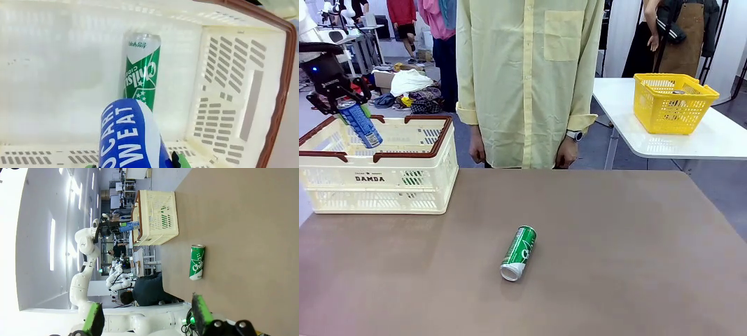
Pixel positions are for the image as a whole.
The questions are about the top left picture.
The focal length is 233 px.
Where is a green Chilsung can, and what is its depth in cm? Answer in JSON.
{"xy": [142, 69], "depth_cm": 34.8}
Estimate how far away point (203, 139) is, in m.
0.416
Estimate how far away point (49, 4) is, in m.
0.324
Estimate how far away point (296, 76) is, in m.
0.536
